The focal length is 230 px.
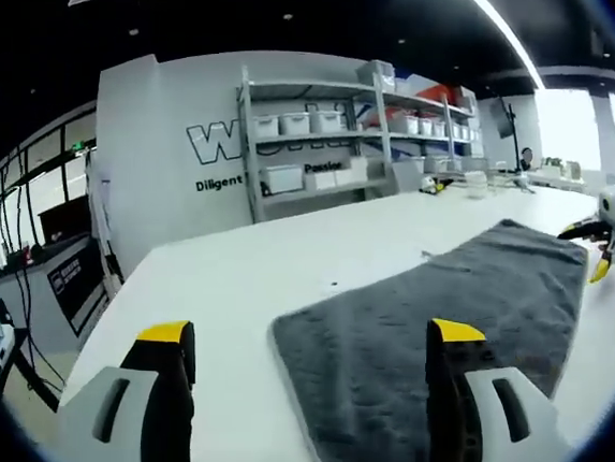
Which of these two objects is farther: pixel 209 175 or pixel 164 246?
pixel 209 175

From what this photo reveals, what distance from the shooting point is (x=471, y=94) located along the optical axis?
134.44 inches

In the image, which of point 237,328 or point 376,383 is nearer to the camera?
point 376,383

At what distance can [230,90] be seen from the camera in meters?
2.18

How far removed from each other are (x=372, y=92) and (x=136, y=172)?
9.539 feet

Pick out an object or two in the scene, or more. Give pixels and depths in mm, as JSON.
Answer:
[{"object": "grey towel", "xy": [445, 311], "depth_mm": 253}, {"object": "tabletop", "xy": [230, 278], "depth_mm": 458}]

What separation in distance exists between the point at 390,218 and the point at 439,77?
4562mm

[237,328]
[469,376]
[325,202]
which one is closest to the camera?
[469,376]

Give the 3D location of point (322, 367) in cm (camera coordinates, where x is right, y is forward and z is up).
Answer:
(1.5, 20.7, -14.3)

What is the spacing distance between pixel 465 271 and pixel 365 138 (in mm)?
2978

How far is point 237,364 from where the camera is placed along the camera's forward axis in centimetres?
22.8

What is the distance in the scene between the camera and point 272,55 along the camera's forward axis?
225.8 cm

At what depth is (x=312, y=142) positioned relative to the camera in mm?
2719

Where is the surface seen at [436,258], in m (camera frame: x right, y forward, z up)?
(0.260, 0.407, -0.057)

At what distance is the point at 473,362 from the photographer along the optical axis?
6.3cm

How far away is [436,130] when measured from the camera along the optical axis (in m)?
2.83

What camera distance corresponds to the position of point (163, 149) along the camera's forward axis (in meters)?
2.00

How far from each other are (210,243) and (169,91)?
2316 millimetres
